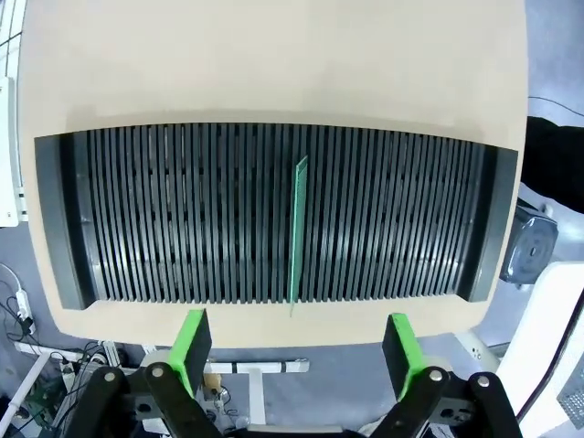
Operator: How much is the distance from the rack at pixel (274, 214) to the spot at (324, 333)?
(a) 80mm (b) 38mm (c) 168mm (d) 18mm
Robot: c
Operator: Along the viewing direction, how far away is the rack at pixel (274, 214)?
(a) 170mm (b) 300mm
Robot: b
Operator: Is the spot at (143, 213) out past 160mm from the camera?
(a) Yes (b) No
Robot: a
